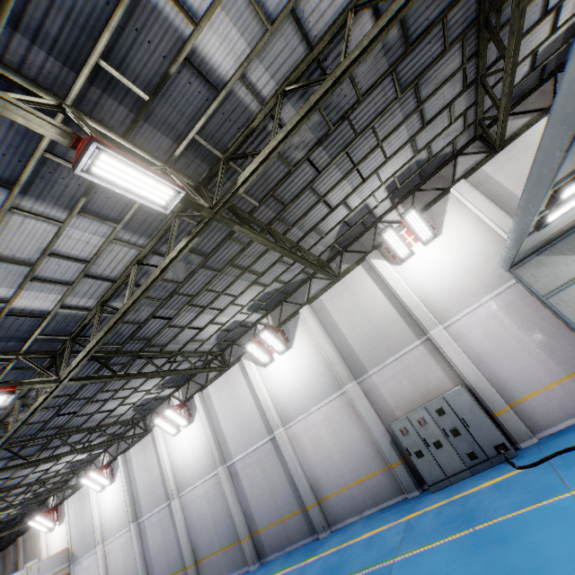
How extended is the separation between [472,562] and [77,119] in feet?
34.0

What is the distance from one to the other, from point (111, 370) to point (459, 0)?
48.0ft

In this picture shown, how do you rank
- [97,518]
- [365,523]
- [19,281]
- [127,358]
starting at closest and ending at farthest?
[19,281] < [365,523] < [127,358] < [97,518]

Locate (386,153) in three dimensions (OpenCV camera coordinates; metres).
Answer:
(3.27, -4.42, 9.46)

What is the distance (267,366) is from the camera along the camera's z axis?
555 inches

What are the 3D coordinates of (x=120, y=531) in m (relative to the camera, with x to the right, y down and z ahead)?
(-10.15, 14.86, 17.52)

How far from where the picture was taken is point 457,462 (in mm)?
8977

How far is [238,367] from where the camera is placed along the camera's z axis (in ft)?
49.3

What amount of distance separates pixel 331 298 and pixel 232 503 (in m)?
10.7

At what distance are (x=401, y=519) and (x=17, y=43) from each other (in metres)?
13.5

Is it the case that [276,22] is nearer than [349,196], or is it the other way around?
[276,22]

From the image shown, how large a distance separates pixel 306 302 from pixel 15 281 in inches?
394

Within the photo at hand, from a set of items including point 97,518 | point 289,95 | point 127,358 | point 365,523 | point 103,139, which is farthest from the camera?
point 97,518

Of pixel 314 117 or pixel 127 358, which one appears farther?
pixel 127 358

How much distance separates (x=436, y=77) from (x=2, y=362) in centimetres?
1511

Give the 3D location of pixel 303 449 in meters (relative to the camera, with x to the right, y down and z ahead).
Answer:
(0.68, 6.98, 12.38)

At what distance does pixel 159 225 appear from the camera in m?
7.56

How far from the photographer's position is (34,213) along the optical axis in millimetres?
5883

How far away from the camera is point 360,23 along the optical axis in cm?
595

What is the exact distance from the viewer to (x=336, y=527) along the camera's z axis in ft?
36.4

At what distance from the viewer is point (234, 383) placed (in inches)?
589

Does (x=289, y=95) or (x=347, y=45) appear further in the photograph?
(x=289, y=95)

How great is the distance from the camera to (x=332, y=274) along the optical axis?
12.5 metres
